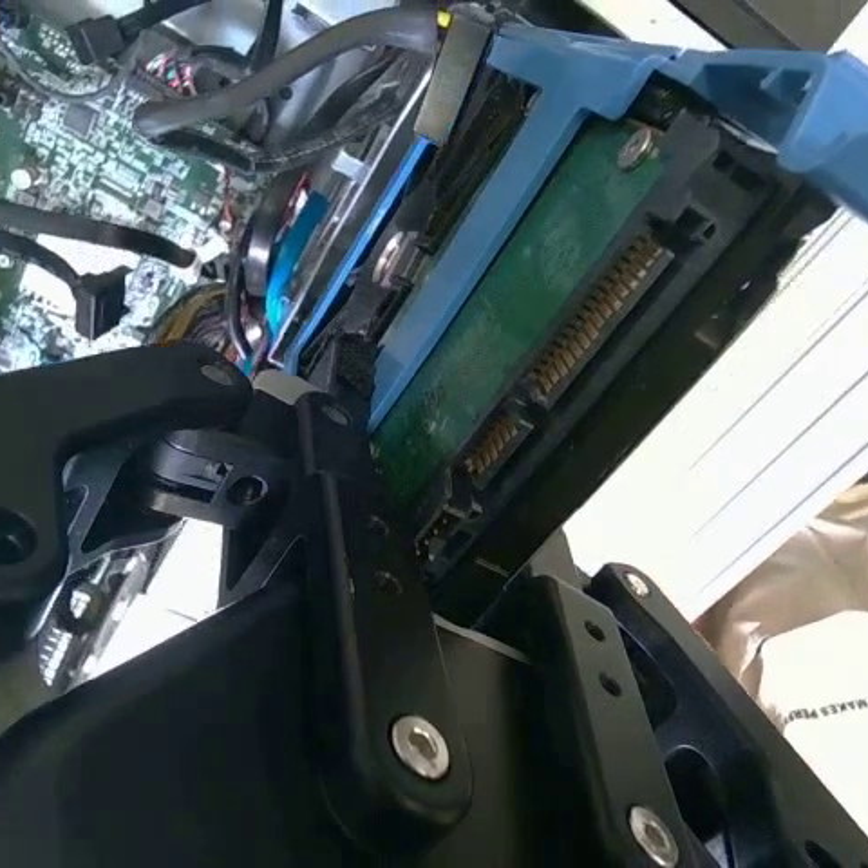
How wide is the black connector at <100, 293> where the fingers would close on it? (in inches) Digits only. 0.4
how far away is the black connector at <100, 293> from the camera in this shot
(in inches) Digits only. 6.6
